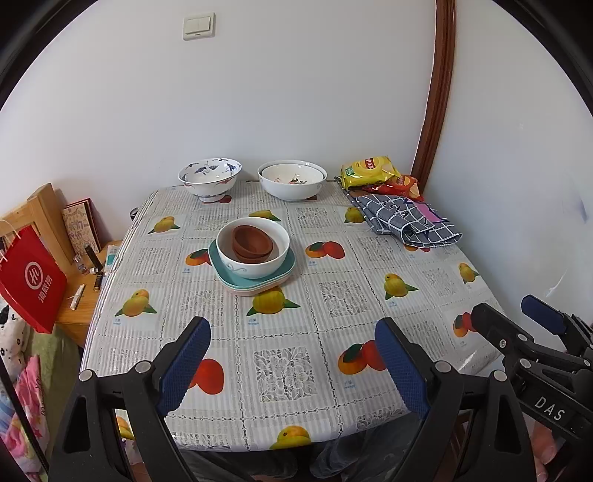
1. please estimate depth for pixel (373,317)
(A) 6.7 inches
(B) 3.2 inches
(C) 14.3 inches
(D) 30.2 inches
(C)
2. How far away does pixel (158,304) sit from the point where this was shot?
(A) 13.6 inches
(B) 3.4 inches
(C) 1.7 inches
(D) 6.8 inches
(A)
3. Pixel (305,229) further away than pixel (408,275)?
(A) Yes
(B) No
(A)
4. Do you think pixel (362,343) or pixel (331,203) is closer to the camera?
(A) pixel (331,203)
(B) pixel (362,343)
(B)
